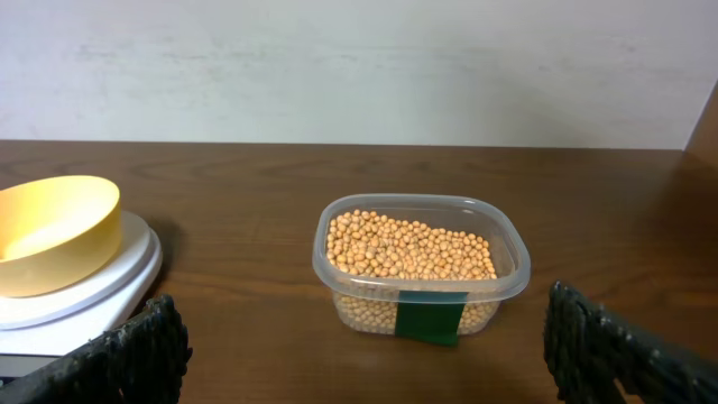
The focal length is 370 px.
Q1. To drag the white scale near (51, 321) toward the centre of the photo, which way should it be pulled, left or right?
A1. right

Q2. Someone directly behind the camera, looking where it looks, wants to face the white scale near (51, 321). Should they turn left or right?
A2. left

Q3. Sliding the camera sideways to centre the small pale yellow bowl near (61, 228), which way should it move, left or right?
A3. left

Q4. If the arm reached for the image centre instead of the small pale yellow bowl near (61, 228), which way would it need to shift to reach the small pale yellow bowl near (61, 228), left or right?
A4. left

